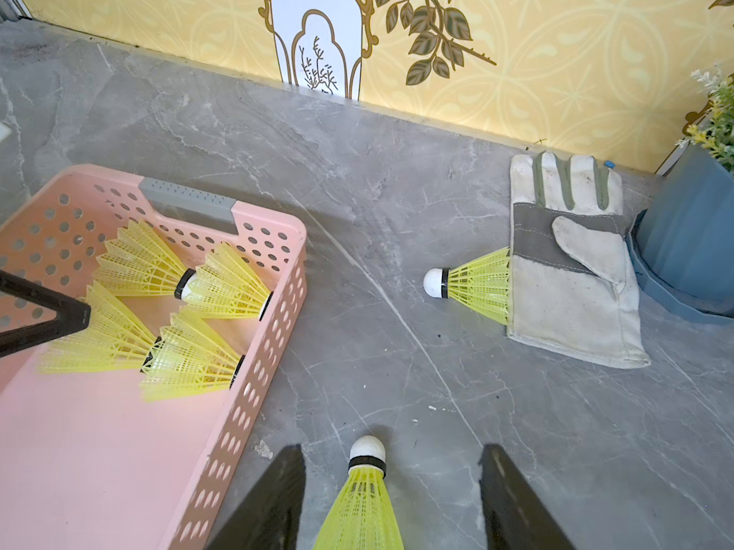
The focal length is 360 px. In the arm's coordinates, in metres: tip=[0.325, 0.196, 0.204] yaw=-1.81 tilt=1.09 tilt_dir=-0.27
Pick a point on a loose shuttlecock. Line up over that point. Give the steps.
Loose shuttlecock: pixel (361, 507)
Where the gripper would land: (371, 508)
Offset right in the picture: about -0.007 m
Offset up in the picture: about 0.000 m
Picture right, in the arm's axes = (cos(yaw), sin(yaw)) = (cos(-1.81), sin(-1.81)) = (-0.237, -0.972)
Picture up, in the arm's axes = (-sin(yaw), cos(yaw)) = (0.972, -0.237)
Move = offset right * picture right + offset up * picture up = -0.007 * (-0.237, -0.972) + 0.000 * (0.972, -0.237) = (0.002, 0.007) m
Target = tip + move = (0.325, 0.196) + (0.002, 0.007) = (0.327, 0.203) m
Distance to move = sqrt(0.002^2 + 0.007^2) = 0.007 m
Lined up before moving (within 0.02 m)? 0.007 < 0.02, so yes
